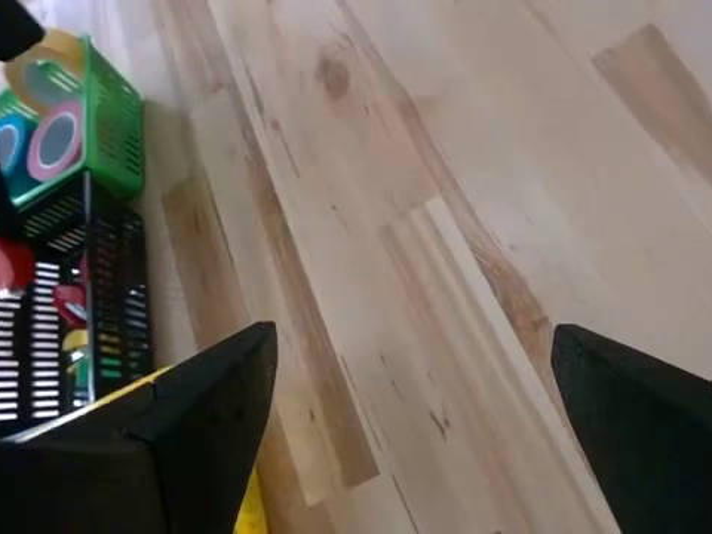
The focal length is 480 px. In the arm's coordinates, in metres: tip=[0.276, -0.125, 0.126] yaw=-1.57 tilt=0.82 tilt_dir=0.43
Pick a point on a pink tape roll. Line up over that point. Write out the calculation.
Pink tape roll: at (55, 149)
Spot straight below the gripper: (511, 406)
Gap right in the picture ≈ -0.274 m
Gap up in the picture ≈ 0.177 m
Picture right, in the arm's axes = (cos(yaw), sin(yaw)) = (cos(-1.57), sin(-1.57)) = (0.001, -1.000)
Picture up, in the arm's axes = (-sin(yaw), cos(yaw)) = (1.000, 0.001)
Move = gap right × picture right + gap up × picture up = -0.274 × (0.001, -1.000) + 0.177 × (1.000, 0.001) = (0.177, 0.274) m
New position = tip + move = (0.276, -0.125) + (0.177, 0.274) = (0.453, 0.149) m
Length of the move = √(0.177² + 0.274²) = 0.326 m
Lined up before moving (within 0.02 m)? 0.326 ≥ 0.02, so no
